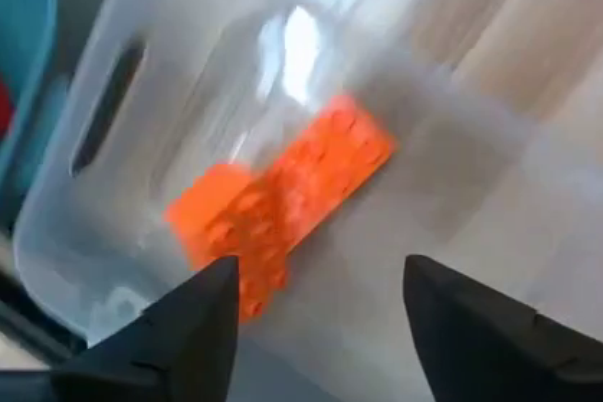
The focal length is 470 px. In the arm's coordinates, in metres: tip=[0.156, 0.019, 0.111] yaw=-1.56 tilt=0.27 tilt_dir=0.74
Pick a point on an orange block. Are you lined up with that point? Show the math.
Orange block: at (281, 203)
Where the gripper would land: (344, 204)
Error right in the picture ≈ -0.023 m
Error up in the picture ≈ 0.006 m
Picture right, in the arm's axes = (cos(yaw), sin(yaw)) = (cos(-1.56), sin(-1.56)) = (0.011, -1.000)
Picture up, in the arm's axes = (-sin(yaw), cos(yaw)) = (1.000, 0.011)
Move = error right · picture right + error up · picture up = -0.023 · (0.011, -1.000) + 0.006 · (1.000, 0.011) = (0.006, 0.023) m
Goal = tip + move = (0.156, 0.019) + (0.006, 0.023) = (0.162, 0.042) m
Length of the move = √(0.006² + 0.023²) = 0.024 m
Lined up (within 0.02 m)? 0.024 ≥ 0.02, so no
